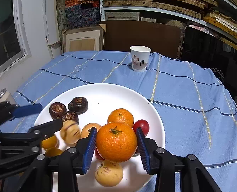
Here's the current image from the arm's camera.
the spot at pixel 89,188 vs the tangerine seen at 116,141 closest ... tangerine seen at 116,141
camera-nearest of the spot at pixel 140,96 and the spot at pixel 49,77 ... spot at pixel 140,96
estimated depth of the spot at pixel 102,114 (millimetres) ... 234
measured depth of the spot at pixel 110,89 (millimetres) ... 263
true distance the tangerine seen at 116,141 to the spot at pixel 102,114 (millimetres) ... 147
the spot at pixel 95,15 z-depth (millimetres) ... 1081
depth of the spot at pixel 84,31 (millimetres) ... 1121
